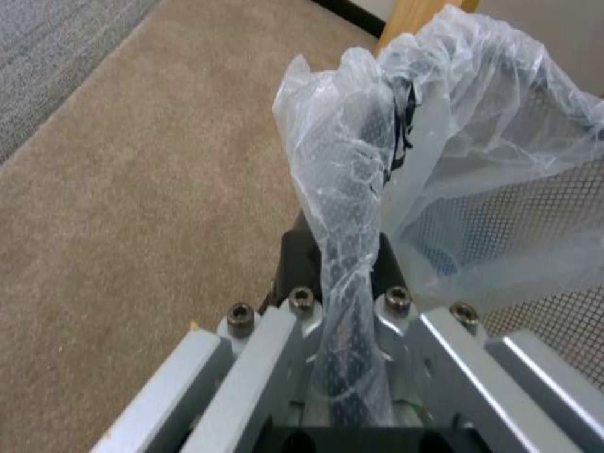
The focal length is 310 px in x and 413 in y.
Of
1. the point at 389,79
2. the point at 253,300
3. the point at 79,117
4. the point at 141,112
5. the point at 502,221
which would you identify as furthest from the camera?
the point at 141,112

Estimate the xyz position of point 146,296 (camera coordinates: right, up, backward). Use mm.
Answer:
(-190, -63, -374)

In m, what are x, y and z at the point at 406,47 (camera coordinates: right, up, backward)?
(0.042, 0.054, -0.121)

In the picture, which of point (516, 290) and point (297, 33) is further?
point (297, 33)

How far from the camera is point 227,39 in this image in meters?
0.731

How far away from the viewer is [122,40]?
0.601 metres

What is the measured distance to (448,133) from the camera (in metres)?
0.138

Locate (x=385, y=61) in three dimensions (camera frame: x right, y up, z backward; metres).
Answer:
(0.033, 0.049, -0.119)

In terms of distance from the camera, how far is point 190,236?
1.434ft

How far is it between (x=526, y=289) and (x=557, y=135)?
0.082m

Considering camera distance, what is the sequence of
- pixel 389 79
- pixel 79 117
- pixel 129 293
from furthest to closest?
1. pixel 79 117
2. pixel 129 293
3. pixel 389 79

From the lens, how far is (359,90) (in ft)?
0.365

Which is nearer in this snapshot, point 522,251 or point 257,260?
point 522,251

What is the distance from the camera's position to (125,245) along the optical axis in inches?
15.63

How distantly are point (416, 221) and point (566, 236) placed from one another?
0.298ft

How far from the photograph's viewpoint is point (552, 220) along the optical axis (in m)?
0.182

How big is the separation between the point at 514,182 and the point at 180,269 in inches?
14.67

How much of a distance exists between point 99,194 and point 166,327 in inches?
7.08

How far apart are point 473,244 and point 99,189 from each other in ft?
1.497

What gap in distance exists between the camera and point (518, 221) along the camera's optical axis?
18.8 centimetres

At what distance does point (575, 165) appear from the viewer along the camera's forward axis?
6.40 inches

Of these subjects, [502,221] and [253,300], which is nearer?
[502,221]

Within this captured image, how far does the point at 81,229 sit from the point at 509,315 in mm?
465
